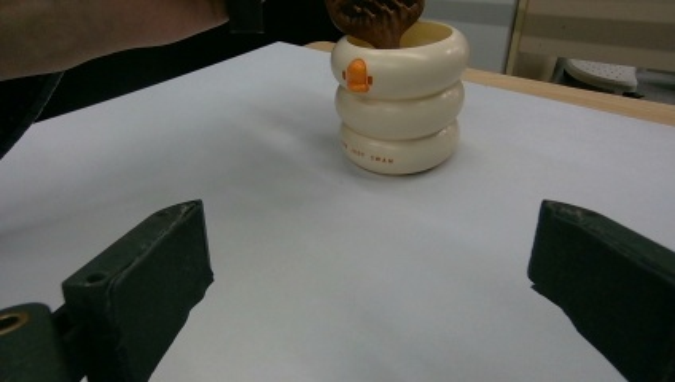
For this image, determine the depth of the surface at column 642, row 261.
(1) 13.0 cm (2) 26.6 cm (3) 6.3 cm (4) 3.1 cm
(3) 6.3 cm

Depth to the cup at pixel column 398, row 102, please.
(1) 6.5 cm (2) 24.5 cm (3) 10.2 cm (4) 15.8 cm
(2) 24.5 cm

distance camera the surface at column 492, row 152
(1) 59.3 cm (2) 29.8 cm
(2) 29.8 cm

Depth of the surface at column 655, row 66 minus depth of the surface at column 448, row 97?
(1) 142.1 cm (2) 83.3 cm (3) 48.8 cm (4) 242.6 cm
(2) 83.3 cm

Checking: how far is the surface at column 661, row 180 from my camera right now?
(1) 38.1 cm (2) 58.2 cm (3) 89.0 cm (4) 24.9 cm
(4) 24.9 cm

